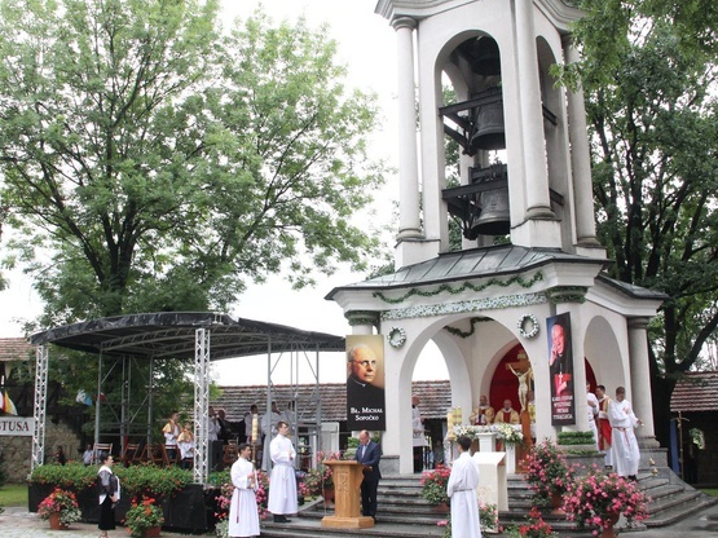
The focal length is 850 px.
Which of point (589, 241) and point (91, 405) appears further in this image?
point (91, 405)

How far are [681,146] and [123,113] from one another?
14.3 metres

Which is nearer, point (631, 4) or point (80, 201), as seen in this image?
point (631, 4)

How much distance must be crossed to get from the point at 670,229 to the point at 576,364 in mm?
10701

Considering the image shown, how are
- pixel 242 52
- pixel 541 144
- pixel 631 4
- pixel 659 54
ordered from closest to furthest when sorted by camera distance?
pixel 631 4, pixel 541 144, pixel 659 54, pixel 242 52

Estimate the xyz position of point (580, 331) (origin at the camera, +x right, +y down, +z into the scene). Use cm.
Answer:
(378, 107, 1459)

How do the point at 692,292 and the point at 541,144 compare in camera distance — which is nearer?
the point at 541,144

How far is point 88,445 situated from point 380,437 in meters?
11.5

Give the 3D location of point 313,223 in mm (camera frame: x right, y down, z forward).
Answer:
(-1299, -1317, 24543)

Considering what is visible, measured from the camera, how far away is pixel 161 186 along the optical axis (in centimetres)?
2114

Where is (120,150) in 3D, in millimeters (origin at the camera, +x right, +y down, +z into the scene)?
(-6396, -3180, 23006)

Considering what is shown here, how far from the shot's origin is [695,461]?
2704 cm

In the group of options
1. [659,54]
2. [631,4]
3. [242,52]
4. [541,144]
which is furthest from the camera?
[242,52]

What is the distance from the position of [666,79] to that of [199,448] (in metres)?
14.0

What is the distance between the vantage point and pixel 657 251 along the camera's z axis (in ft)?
73.9

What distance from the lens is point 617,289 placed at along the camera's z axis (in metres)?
16.8

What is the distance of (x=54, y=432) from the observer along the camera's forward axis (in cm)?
2972

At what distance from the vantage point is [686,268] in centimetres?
2171

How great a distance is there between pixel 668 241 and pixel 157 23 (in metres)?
14.7

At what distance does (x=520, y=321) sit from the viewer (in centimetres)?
1528

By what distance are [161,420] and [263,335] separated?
18.6 feet

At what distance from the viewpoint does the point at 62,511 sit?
16.1 m

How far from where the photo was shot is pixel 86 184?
74.5 feet
